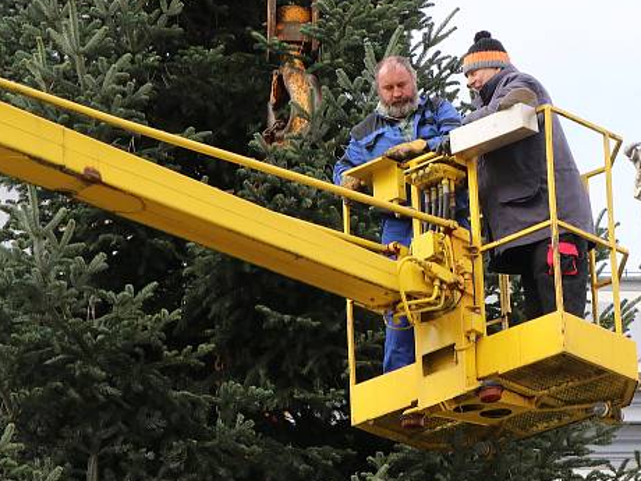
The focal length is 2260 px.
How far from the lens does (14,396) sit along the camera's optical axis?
11403mm

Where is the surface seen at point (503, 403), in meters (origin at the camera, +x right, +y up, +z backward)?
(0.87, -0.78, -10.78)

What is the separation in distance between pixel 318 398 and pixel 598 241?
200 cm

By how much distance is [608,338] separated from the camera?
1059cm

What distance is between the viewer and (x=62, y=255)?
1121cm

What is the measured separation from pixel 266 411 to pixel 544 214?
215cm

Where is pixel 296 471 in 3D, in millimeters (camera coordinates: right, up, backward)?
(-128, -1218, -11939)

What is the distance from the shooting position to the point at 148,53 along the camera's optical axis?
42.2ft

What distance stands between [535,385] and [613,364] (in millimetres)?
382

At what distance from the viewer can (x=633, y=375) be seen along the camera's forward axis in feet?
35.4

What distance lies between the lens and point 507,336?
34.7 feet

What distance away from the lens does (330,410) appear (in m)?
12.2

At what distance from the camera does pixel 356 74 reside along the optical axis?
12.9 metres

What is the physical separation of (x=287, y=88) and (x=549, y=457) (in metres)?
2.68

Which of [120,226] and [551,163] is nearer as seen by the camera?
[551,163]

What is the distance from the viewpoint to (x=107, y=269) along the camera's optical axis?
12.6m

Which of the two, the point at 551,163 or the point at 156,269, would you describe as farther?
the point at 156,269

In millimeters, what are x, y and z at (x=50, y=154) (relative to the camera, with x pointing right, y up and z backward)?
(-1191, 382, -10028)

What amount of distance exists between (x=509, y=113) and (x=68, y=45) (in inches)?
100

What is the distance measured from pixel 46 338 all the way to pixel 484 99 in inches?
97.7
